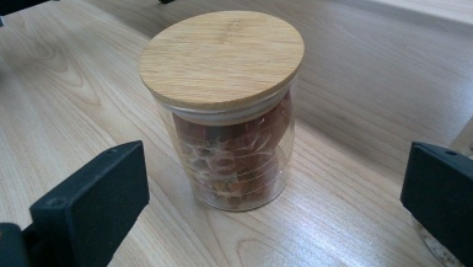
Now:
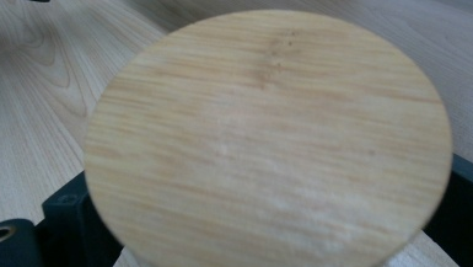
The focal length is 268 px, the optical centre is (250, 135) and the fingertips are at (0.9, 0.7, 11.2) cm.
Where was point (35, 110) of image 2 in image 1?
[57, 103]
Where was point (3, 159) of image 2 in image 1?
[38, 137]
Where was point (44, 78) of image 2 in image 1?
[61, 81]
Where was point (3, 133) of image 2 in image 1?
[34, 121]
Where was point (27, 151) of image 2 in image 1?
[56, 131]
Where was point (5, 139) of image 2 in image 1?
[37, 124]
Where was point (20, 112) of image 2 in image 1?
[45, 106]
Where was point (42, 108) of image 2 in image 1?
[63, 102]
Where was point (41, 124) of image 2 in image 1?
[64, 113]
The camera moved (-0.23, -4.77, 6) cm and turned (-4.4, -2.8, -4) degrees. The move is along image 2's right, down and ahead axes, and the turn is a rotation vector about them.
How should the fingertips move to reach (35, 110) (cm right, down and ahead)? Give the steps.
In image 1: (57, 103)
Lens distortion: small
Without the rotation = (57, 103) rotated by (4.4, 2.8, 4) degrees = (77, 71)
Parallax in x = 77 − 35 = 42 px
Pixels from centre = 77 − 250 = -173 px
Depth = (focal length × move right − pixels from centre × move ahead) / parallax = (268 × (-0.23) − (-173) × 6) / 42 = (-61.64 − (-1038)) / 42 = 976.36 / 42 = 23.2 cm
Right of the camera ≈ -18.8 cm
Down from the camera ≈ -2.2 cm
From the fingertips = (right, down, depth) − fingertips = (-18.8, -2.2, 23.2) − (0.9, 0.7, 11.2) = (-19.7, -2.9, 12.0) cm
Between the fingers? no
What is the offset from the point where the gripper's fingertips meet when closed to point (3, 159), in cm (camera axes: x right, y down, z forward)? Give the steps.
In image 1: (38, 137)
Lens distortion: small
Without the rotation = (38, 137) rotated by (4.4, 2.8, 4) degrees = (59, 103)
Parallax in x = 59 − 3 = 56 px
Pixels from centre = 59 − 250 = -191 px
Depth = (focal length × move right − pixels from centre × move ahead) / parallax = (268 × (-0.23) − (-191) × 6) / 56 = (-61.64 − (-1146)) / 56 = 1084.36 / 56 = 19.4 cm
Right of the camera ≈ -18.1 cm
Down from the camera ≈ 1.7 cm
From the fingertips = (right, down, depth) − fingertips = (-18.1, 1.7, 19.4) − (0.9, 0.7, 11.2) = (-19.0, 1.0, 8.2) cm
Between the fingers? no
